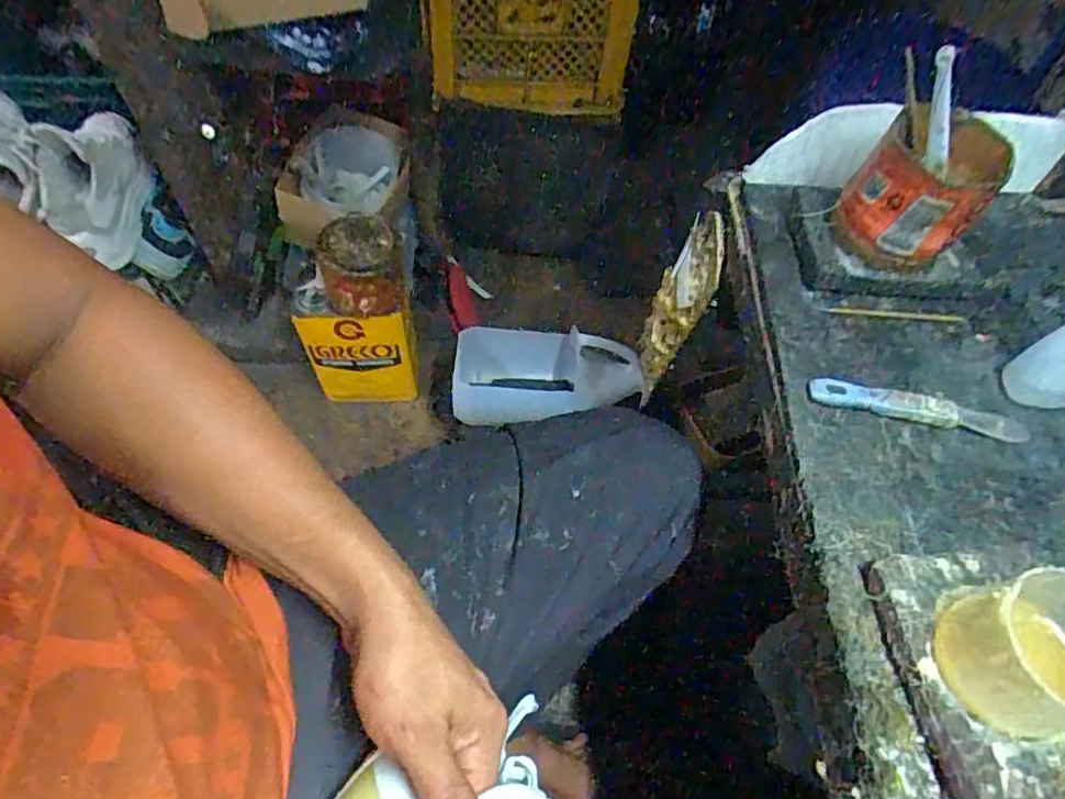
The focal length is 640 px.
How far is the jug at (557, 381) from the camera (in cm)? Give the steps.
Opposite edges: (451, 377), (642, 377)
True size ≈ 27.6 cm
Size in the image = 642 - 451 = 191 px
Distance from the camera = focal length × true size / size in the image = 640 × 27.6 / 191 = 92.5 cm
